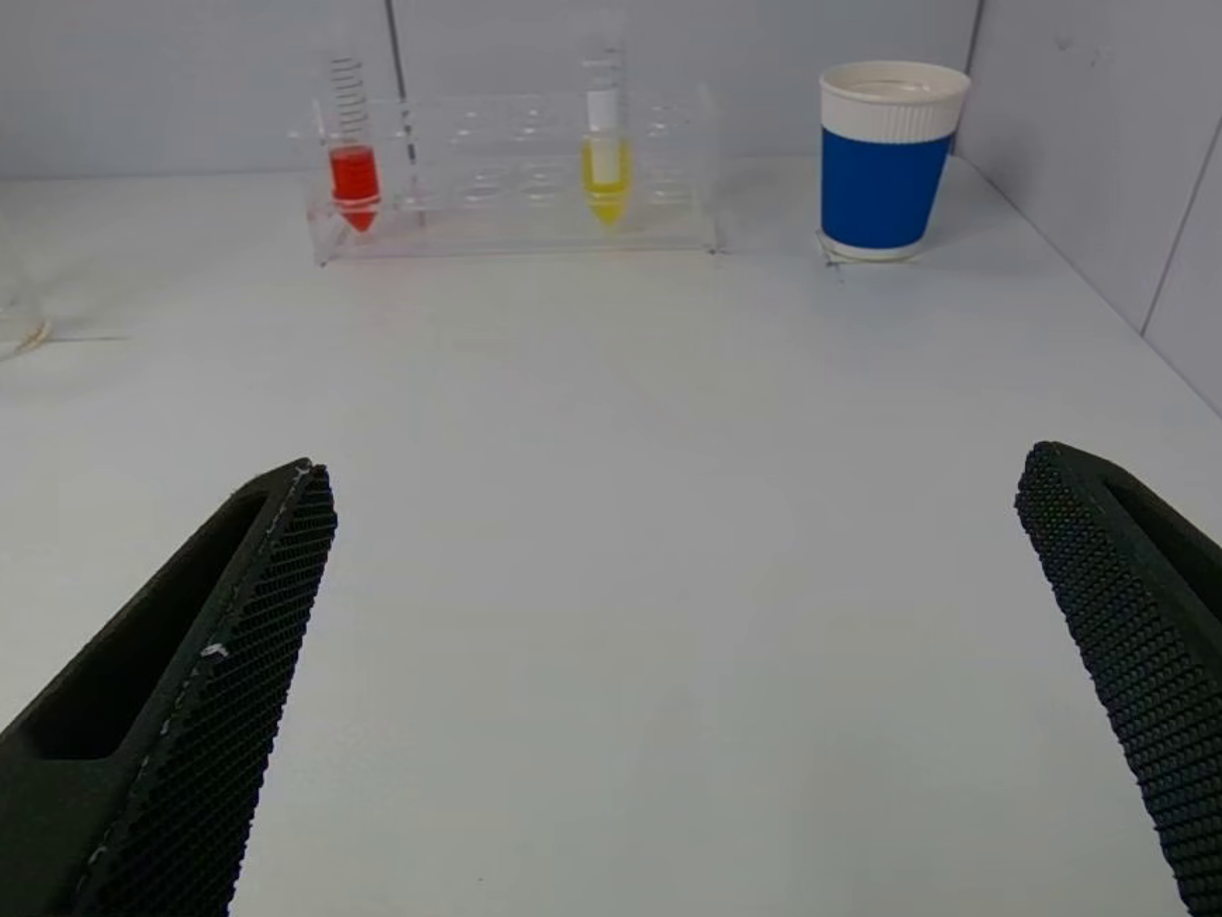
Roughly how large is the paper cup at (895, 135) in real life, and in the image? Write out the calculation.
Real size ≈ 10.9 cm
Edge pixels: (895, 61), (895, 258)
Apparent size = 258 - 61 = 197 px
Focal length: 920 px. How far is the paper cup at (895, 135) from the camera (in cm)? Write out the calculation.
Distance from the camera = focal length · real size / apparent size = 920 · 10.9 / 197 = 50.9 cm
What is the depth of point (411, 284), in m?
0.512
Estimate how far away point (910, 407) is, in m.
0.402
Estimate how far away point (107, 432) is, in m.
0.404
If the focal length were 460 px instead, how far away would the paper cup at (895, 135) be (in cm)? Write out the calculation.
Distance from the camera = focal length · real size / apparent size = 460 · 10.9 / 197 = 25.5 cm
